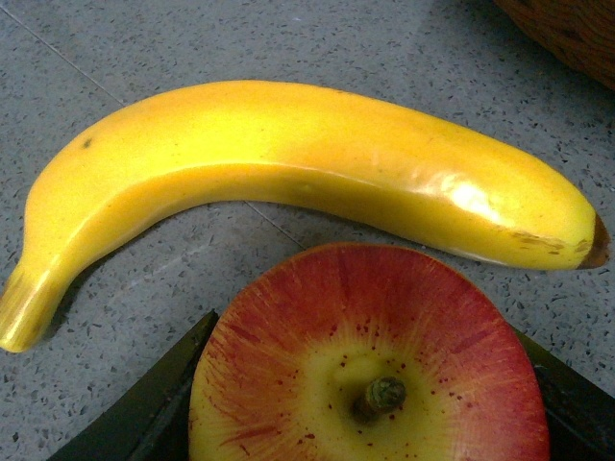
Work out how far the apple seen at (375, 365) is from the camera's viewpoint. In cm, please. A rough figure will do. Format: JSON
=> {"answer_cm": 7}
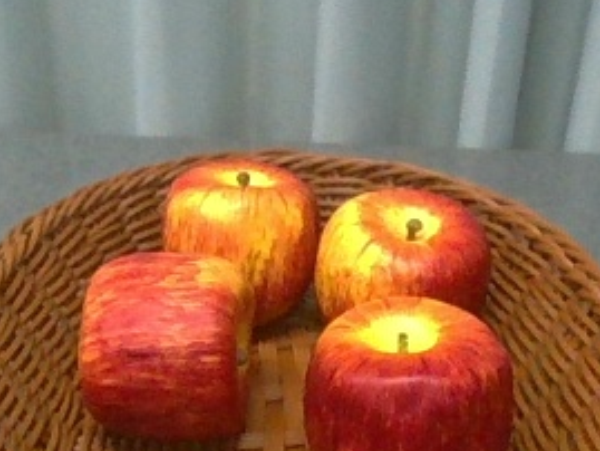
Work out how far point (415, 414) is from the camera's viewpoint. In cm, please. A rough figure will do. Format: JSON
=> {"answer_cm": 26}
